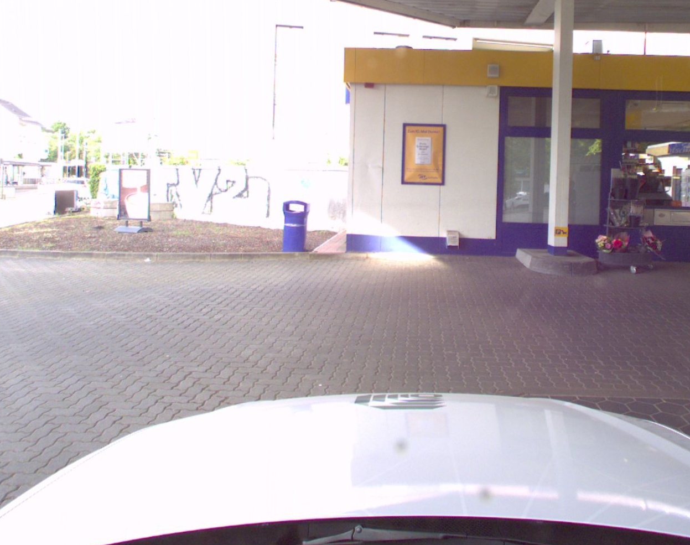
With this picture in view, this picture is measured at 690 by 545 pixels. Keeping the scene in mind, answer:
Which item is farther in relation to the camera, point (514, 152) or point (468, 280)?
point (514, 152)

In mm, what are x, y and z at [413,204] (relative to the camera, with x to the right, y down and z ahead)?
(1225, -1175, 9232)

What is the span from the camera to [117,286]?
7925 mm

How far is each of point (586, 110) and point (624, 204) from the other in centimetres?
183

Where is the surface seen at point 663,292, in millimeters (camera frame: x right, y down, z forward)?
(4108, 265, 6663)

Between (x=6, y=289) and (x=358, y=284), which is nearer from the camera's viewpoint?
(x=358, y=284)

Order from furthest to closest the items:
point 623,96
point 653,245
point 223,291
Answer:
point 623,96 > point 653,245 > point 223,291

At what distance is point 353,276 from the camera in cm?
781

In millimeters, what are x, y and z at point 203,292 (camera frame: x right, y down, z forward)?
(-1784, 227, 7256)

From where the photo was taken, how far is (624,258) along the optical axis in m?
7.80

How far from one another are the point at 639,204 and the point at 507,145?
7.82 ft

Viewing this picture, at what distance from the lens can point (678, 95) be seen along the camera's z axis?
8355mm

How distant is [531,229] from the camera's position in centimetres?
905

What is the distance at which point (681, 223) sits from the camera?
8732 mm

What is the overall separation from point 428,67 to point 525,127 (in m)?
1.97

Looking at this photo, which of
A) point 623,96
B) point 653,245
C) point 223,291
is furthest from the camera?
point 623,96

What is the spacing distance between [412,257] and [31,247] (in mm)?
7705

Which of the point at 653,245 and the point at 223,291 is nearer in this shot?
the point at 223,291

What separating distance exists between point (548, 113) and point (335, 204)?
6.84 m

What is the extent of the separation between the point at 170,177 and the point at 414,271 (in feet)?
45.0

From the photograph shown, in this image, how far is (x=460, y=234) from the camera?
361 inches

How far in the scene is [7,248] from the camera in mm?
11510

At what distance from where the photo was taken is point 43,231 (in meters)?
13.6
